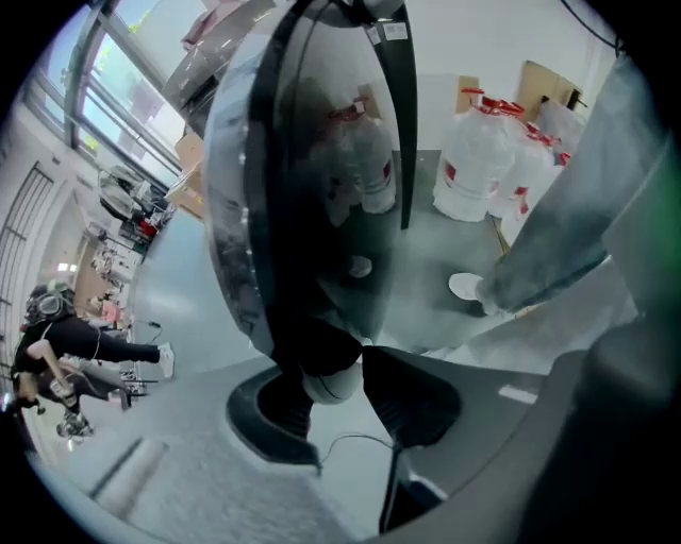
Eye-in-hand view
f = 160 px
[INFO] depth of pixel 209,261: 106.3 centimetres.
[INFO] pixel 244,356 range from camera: 72.3 centimetres.
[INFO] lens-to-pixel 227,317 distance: 83.4 centimetres.
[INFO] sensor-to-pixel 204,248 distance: 115.3 centimetres.
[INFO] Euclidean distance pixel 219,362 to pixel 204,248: 97.2 centimetres.
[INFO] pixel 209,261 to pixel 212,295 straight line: 32.0 centimetres.
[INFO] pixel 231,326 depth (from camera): 80.5 centimetres.
